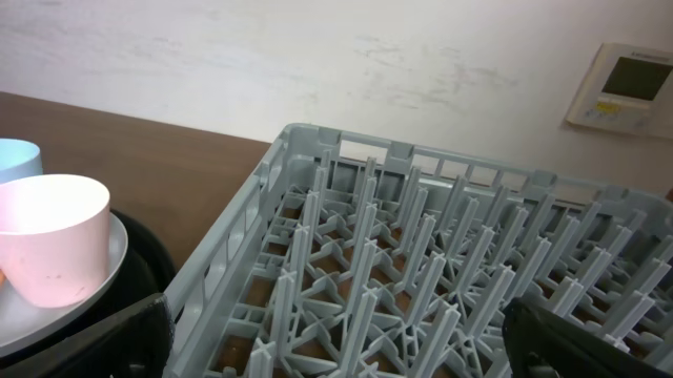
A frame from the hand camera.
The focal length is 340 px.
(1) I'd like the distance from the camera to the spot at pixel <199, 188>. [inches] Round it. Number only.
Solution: 18
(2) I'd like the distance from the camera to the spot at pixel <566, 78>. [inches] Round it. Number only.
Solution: 21
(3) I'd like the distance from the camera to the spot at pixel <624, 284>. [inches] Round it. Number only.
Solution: 16
